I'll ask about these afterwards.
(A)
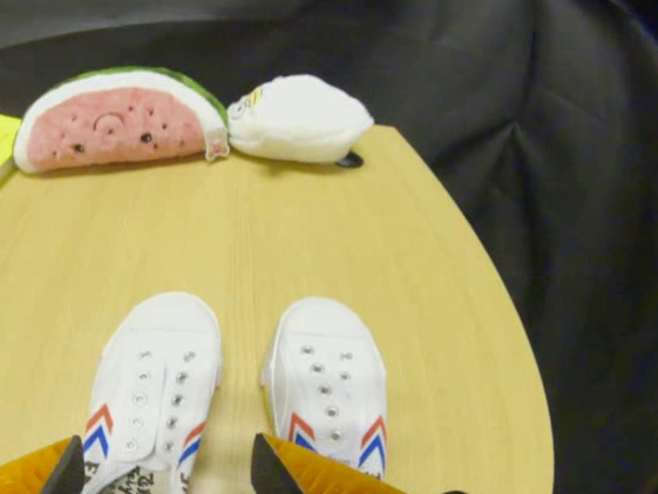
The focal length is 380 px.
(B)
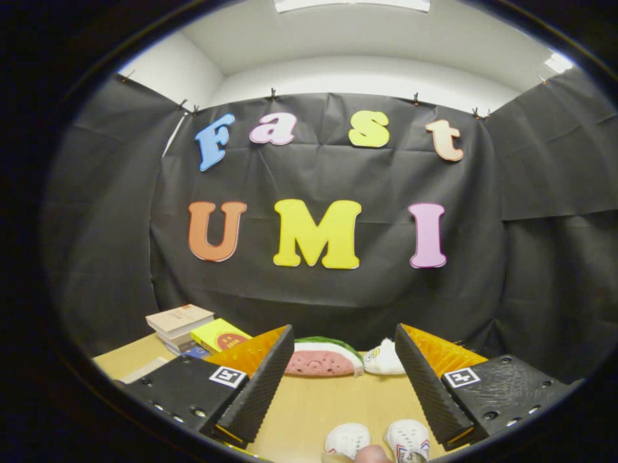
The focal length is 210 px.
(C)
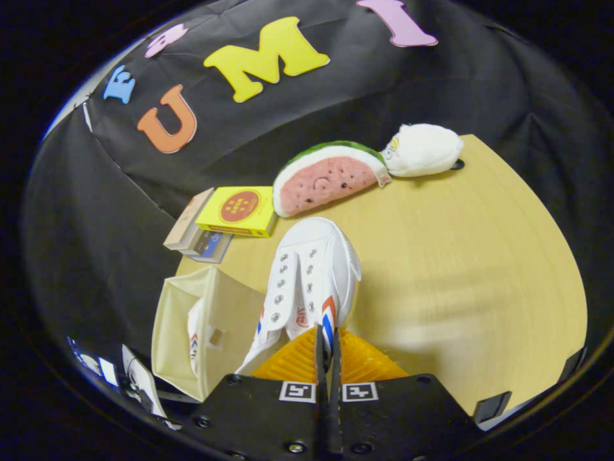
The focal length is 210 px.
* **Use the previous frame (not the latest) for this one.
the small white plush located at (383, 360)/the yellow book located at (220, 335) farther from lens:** The yellow book.
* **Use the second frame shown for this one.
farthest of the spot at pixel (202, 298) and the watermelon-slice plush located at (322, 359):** The spot at pixel (202, 298).
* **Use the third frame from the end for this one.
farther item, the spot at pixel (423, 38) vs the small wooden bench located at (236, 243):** The spot at pixel (423, 38).
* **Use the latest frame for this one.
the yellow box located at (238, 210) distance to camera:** 50cm.
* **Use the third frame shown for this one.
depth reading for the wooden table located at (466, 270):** 21cm.
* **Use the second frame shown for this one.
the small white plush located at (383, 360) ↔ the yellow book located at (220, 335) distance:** 54cm.
